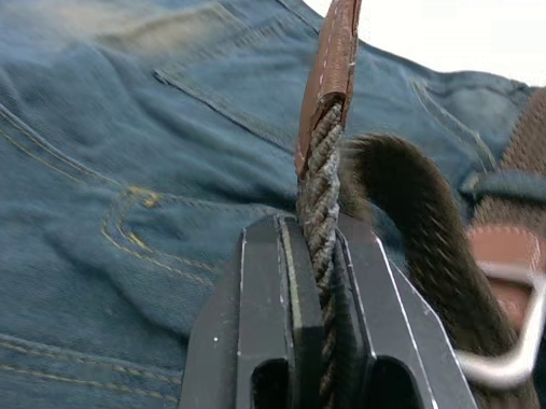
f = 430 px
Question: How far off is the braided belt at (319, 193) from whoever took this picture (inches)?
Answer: About 2.9 inches

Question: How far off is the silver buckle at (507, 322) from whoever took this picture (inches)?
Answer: About 4.7 inches

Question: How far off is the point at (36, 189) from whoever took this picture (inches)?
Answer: About 7.6 inches

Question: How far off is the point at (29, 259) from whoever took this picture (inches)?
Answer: About 6.5 inches

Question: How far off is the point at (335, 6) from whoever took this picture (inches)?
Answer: About 3.5 inches

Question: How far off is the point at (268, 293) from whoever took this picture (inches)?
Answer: About 2.5 inches

